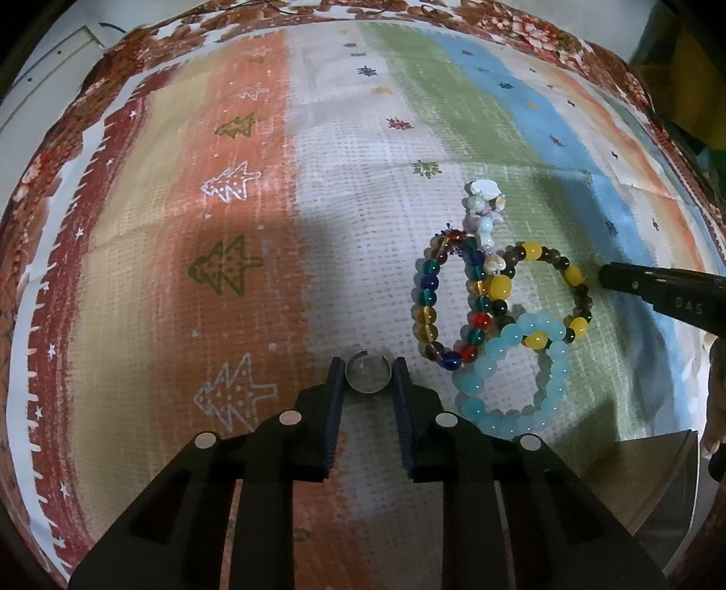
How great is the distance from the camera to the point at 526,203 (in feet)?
0.579

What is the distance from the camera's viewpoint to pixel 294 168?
16.7cm

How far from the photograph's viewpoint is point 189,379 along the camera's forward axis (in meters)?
0.114

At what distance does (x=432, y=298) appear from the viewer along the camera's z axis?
0.139 meters

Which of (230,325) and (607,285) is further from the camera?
(607,285)

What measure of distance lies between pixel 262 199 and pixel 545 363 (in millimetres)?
196

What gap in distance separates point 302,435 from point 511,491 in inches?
2.46

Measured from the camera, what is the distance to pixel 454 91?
9.09 inches

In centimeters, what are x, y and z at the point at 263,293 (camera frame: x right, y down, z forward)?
(-5.2, -0.3, 13.4)

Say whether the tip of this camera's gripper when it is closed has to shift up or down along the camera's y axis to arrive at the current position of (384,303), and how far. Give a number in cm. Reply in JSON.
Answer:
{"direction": "up", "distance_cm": 3.3}

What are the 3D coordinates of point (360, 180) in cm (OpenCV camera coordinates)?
(-0.4, -7.6, 16.7)

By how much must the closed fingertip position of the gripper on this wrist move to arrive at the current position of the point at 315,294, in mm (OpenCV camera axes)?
(-26, -37, 6)

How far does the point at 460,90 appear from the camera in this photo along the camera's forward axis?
0.234m

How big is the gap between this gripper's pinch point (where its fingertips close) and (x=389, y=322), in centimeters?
2.6

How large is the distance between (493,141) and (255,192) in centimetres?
20.2

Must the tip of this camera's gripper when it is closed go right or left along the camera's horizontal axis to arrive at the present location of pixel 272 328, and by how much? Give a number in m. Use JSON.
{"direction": "left", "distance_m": 0.045}

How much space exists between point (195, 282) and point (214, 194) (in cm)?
6.5

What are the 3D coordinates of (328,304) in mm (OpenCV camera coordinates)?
(-19, 2, 135)

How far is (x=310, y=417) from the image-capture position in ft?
0.271

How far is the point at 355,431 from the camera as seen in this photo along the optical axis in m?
0.113

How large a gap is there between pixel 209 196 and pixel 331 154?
8.8cm

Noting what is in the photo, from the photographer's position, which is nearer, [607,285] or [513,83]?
[607,285]

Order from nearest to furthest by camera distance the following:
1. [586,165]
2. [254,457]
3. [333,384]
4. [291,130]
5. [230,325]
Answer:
[254,457], [333,384], [230,325], [291,130], [586,165]

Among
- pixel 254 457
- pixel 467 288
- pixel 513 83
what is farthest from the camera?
pixel 513 83

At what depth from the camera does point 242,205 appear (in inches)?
6.03

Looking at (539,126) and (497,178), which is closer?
(497,178)

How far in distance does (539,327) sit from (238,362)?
0.504 feet
